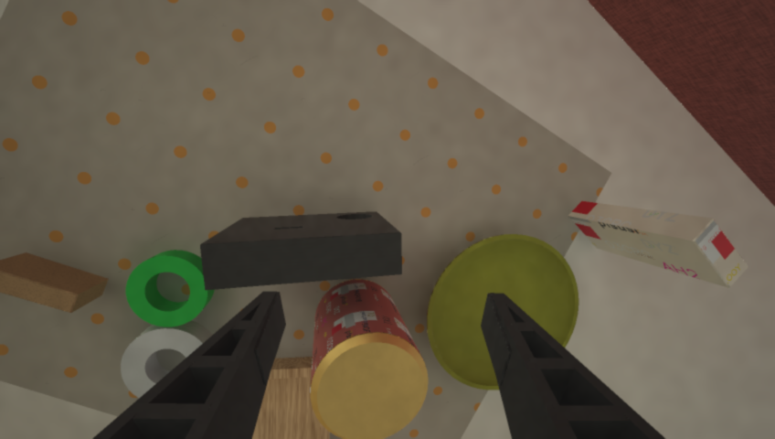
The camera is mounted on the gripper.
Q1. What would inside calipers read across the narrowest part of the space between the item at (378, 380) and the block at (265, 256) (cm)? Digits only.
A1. 3

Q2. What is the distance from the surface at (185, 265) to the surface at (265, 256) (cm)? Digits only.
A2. 11

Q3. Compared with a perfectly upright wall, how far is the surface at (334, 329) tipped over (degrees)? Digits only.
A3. 0

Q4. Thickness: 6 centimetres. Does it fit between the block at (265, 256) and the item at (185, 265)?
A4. no

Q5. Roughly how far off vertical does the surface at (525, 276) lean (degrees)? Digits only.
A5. 90

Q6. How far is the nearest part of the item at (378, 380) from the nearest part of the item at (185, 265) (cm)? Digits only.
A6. 9

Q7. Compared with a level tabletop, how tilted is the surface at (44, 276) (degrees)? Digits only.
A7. 90

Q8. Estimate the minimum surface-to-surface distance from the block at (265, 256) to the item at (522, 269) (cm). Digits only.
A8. 6

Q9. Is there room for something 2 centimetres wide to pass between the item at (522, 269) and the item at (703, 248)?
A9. yes

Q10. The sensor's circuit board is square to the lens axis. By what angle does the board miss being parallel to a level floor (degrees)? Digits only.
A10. 14

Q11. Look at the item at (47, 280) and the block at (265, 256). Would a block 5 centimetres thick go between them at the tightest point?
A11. yes

